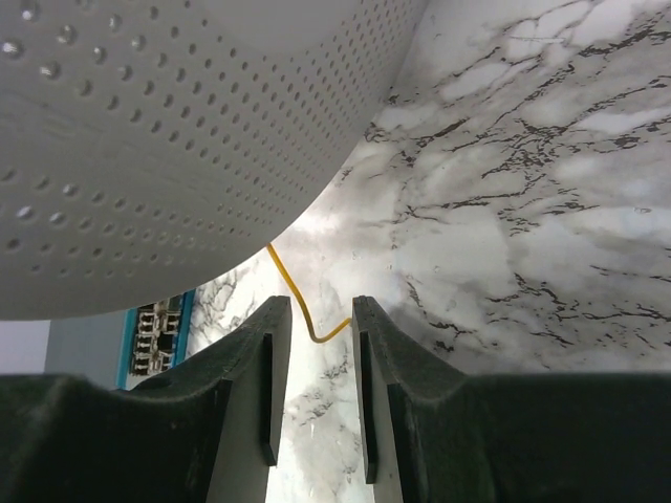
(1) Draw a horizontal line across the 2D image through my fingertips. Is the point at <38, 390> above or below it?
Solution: Below
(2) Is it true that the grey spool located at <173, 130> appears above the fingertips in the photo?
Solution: Yes
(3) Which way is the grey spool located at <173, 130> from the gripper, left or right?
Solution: Left!
